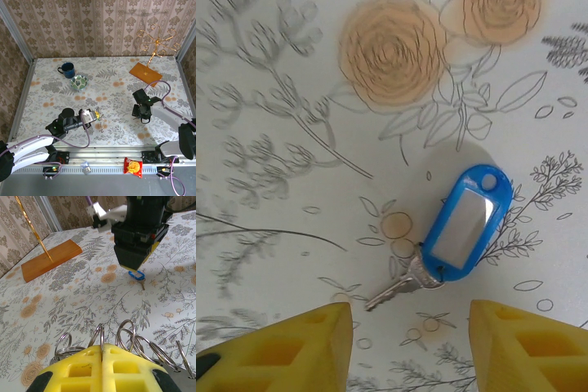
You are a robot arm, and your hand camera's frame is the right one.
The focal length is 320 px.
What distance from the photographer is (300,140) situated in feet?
0.419

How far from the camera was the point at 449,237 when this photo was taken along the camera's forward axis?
4.85 inches

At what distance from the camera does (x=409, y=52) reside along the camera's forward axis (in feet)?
0.378

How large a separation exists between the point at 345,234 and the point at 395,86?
0.062 m

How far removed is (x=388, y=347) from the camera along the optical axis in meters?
0.141

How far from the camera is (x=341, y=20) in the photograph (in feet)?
0.382

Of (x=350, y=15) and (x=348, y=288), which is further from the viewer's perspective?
(x=348, y=288)

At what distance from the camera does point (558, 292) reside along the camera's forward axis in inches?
4.92

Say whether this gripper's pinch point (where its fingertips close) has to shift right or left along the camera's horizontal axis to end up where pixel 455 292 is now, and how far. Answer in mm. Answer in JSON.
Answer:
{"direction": "right", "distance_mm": 21}

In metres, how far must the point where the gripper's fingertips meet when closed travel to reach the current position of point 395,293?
0.043

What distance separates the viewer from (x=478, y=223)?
0.122 meters

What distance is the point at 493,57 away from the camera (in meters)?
0.111

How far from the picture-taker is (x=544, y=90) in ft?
0.365

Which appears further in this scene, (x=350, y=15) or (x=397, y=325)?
(x=397, y=325)

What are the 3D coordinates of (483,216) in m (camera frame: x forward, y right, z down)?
(0.121, 0.035, 0.008)

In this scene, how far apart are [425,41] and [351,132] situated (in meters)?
0.043

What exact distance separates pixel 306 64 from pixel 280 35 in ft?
0.047

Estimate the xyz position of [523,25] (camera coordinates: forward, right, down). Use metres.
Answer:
(0.108, 0.046, -0.059)

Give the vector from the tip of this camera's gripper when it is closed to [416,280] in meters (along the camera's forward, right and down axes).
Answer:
(0.039, 0.004, 0.000)

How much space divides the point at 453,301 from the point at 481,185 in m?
0.050

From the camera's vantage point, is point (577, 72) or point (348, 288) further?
point (348, 288)

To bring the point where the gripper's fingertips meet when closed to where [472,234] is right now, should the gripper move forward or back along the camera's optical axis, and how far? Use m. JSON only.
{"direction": "forward", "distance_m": 0.029}

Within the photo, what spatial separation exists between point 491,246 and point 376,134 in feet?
0.207

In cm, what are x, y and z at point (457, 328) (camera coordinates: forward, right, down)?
(13.4, 2.8, 5.7)
